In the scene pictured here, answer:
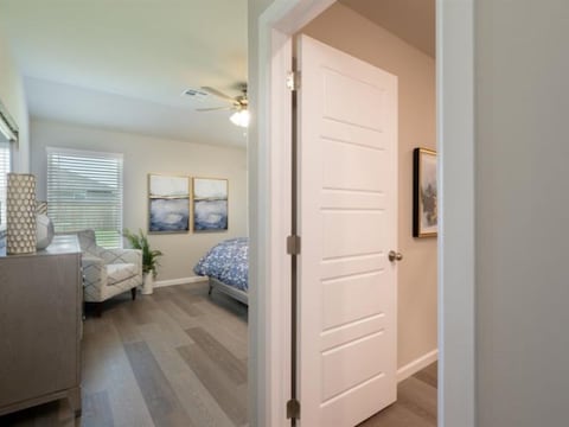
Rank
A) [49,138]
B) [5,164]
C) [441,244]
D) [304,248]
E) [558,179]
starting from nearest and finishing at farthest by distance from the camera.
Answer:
[558,179] < [441,244] < [304,248] < [5,164] < [49,138]

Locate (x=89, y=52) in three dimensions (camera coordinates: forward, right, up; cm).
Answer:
(280, -174, 144)

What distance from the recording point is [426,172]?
7.71 feet

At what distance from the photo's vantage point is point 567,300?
55 centimetres

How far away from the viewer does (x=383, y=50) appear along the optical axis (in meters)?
2.10

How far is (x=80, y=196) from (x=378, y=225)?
4.43m

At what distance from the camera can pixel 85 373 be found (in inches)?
93.6

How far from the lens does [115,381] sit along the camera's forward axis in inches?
89.2

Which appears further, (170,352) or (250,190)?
(170,352)

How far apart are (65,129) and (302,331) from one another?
464 centimetres

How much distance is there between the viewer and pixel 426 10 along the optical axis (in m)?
1.86

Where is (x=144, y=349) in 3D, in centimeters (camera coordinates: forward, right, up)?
(277, -124, -121)

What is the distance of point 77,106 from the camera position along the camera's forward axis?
3894 millimetres

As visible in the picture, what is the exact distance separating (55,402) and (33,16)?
2.71m

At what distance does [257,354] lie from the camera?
1.52 meters

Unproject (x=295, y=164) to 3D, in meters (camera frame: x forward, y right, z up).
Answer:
(1.52, 0.06, 0.24)

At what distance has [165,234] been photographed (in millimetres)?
5095

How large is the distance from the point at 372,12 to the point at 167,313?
3628 mm

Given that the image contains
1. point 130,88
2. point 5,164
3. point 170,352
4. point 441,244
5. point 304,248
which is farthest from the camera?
point 130,88

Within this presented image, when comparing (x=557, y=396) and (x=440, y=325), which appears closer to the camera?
(x=557, y=396)

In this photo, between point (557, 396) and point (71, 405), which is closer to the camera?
point (557, 396)

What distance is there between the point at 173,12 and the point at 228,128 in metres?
2.67

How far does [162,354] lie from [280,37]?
2.60 meters
